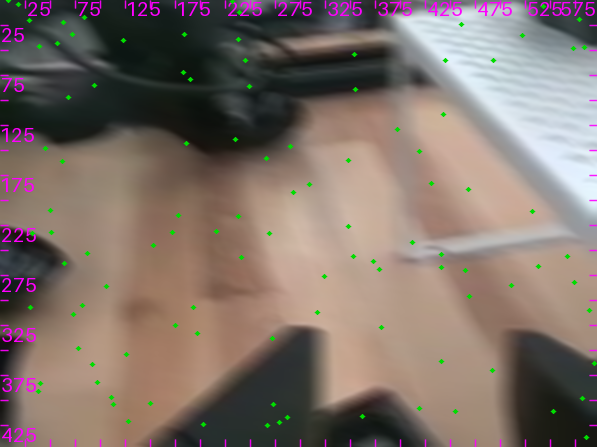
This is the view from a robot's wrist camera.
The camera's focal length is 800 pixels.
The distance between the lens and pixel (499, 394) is 35.1 cm.
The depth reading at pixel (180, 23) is 50.9 cm.
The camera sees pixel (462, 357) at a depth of 37.5 cm.
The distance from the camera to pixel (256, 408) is 8.0 cm.
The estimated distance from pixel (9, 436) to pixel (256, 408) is 30.8 cm.
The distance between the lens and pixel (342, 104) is 68.0 cm.
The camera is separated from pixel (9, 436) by 35.3 cm.
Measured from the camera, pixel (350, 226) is 49.3 cm away.
